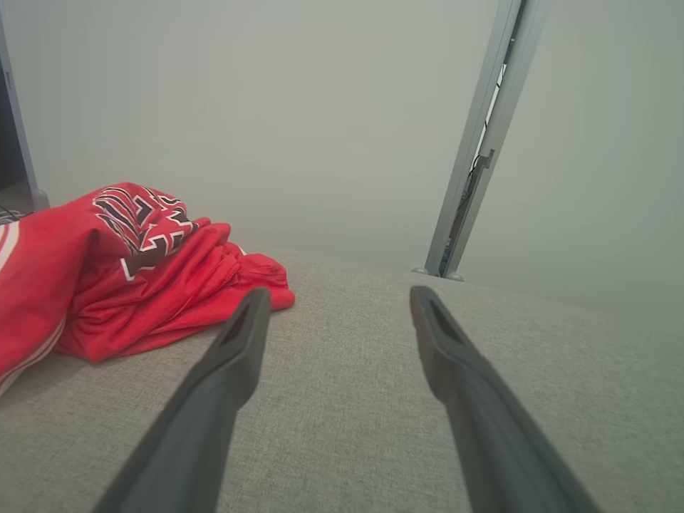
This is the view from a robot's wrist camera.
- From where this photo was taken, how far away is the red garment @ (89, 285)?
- 9.6 inches.
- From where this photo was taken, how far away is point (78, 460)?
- 7.3 inches.
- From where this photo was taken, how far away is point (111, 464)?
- 7.3 inches.
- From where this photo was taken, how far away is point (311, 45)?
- 23.9 inches.
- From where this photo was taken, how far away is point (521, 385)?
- 10.9 inches.
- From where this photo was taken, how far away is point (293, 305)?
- 13.2 inches.
